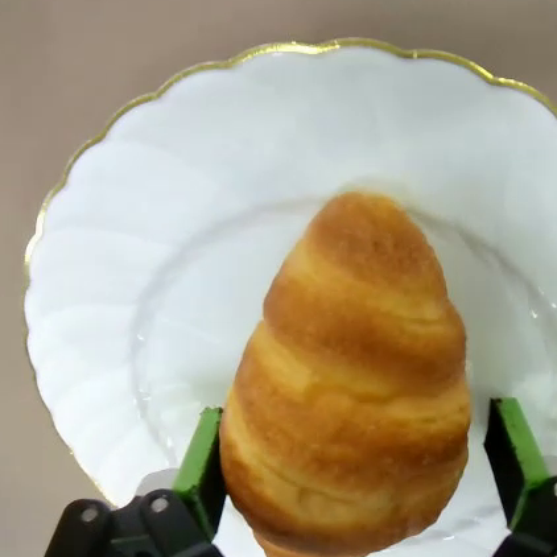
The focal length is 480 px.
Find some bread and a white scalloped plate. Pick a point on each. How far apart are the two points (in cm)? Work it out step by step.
Bread: at (351, 382), depth ~ 10.3 cm
White scalloped plate: at (313, 144), depth ~ 10.8 cm
Gap across the image ~ 5.4 cm
Depth gap = 10.8 - 10.3 = 0.5 cm
Distance = sqrt(gap across the image**2 + depth gap**2) = sqrt(5.4**2 + 0.5**2) = 5.4 cm
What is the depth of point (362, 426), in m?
0.10
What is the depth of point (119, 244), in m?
0.12
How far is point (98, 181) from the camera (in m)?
0.12
